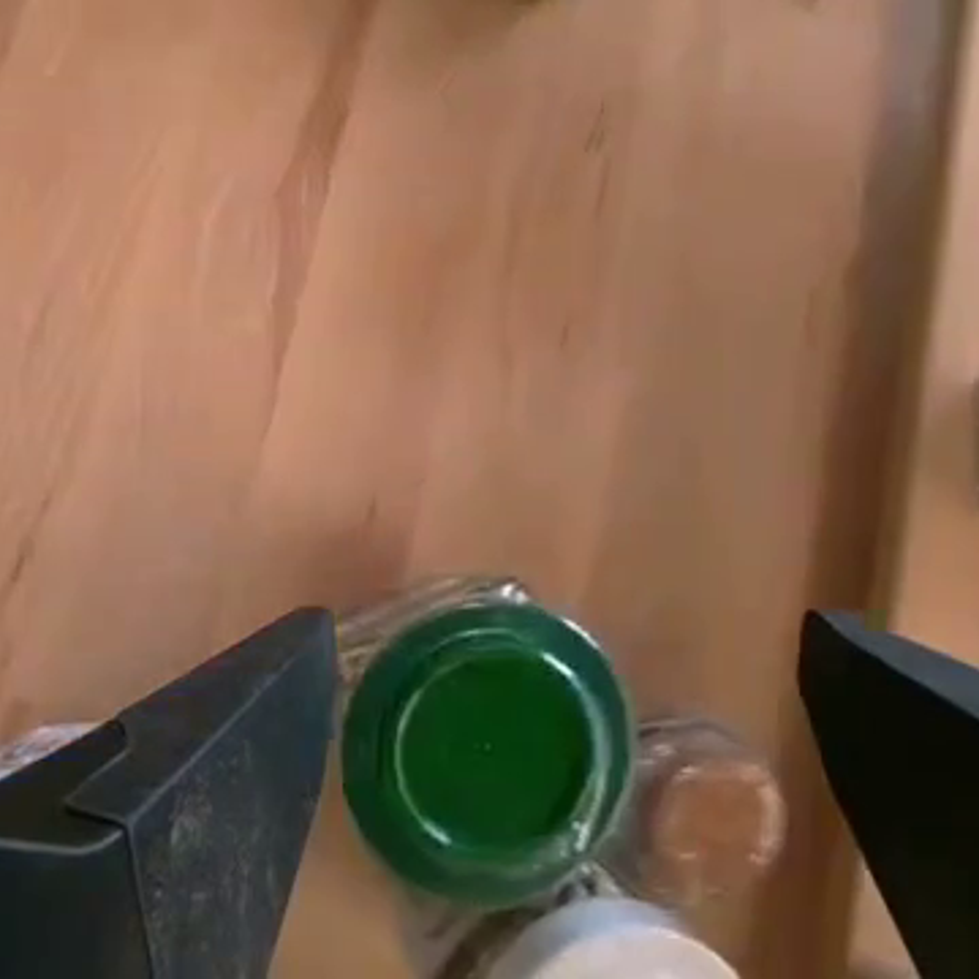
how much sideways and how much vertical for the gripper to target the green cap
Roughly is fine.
left: 0.01 m, down: 0.02 m

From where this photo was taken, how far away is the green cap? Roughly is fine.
about 0.13 m

